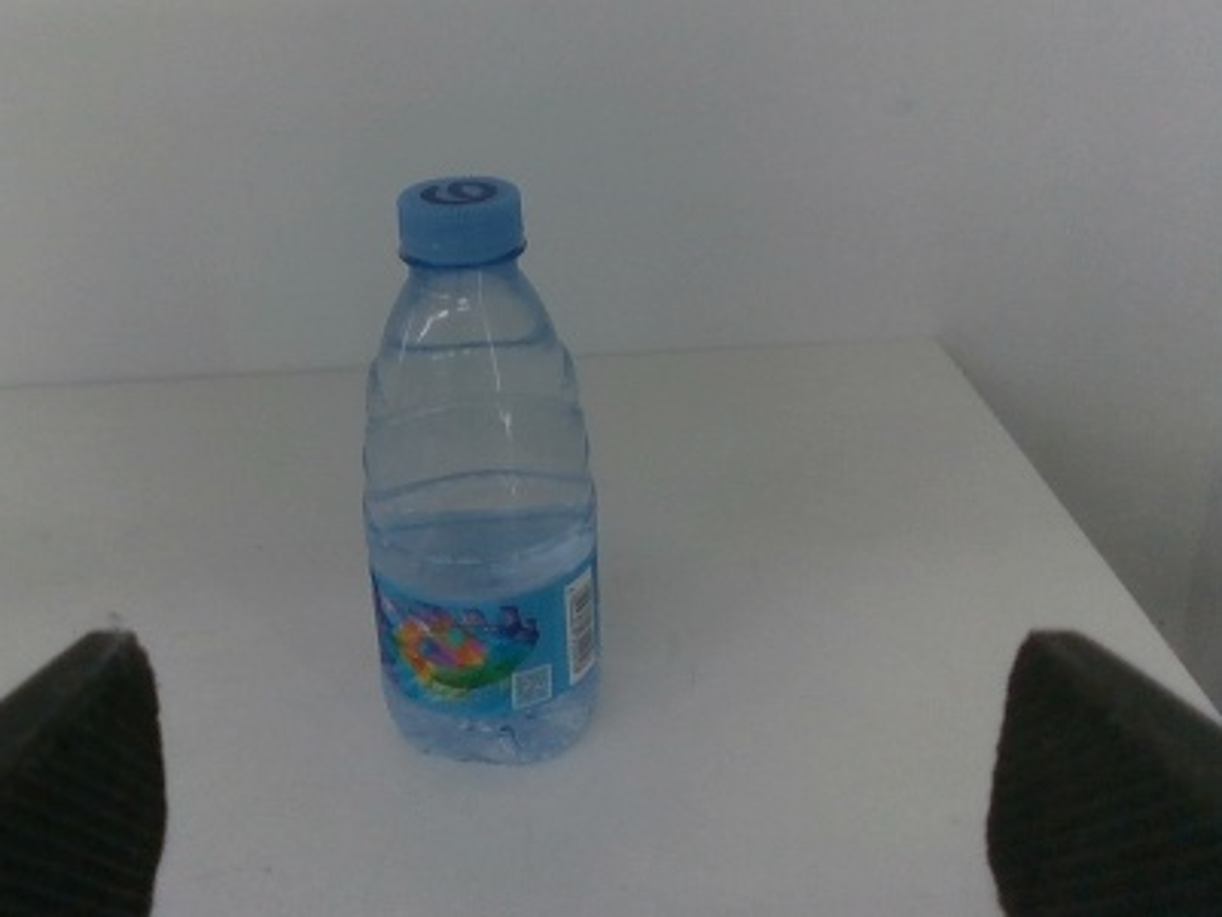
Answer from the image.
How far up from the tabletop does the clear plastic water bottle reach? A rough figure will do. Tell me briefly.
As it sits, the clear plastic water bottle is 7 in tall.
